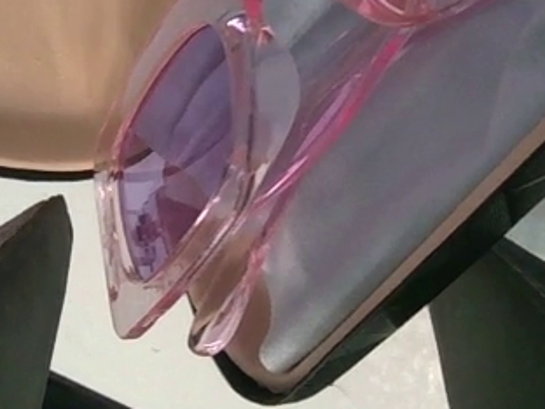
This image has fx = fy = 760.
Query: How far is pixel (507, 406) located from pixel (505, 121) in mm? Answer in JSON.
Result: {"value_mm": 40}
Query: Along the viewing direction, how far away is pixel (507, 406) in mm? Answer in JSON.
Result: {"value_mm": 105}
Query: Farther one, pixel (530, 371) or pixel (392, 373)? Answer in JSON.
Result: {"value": "pixel (392, 373)"}
Query: Give me the range from the camera to pixel (308, 408). In mm, please. Answer in JSON.
Result: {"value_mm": 207}
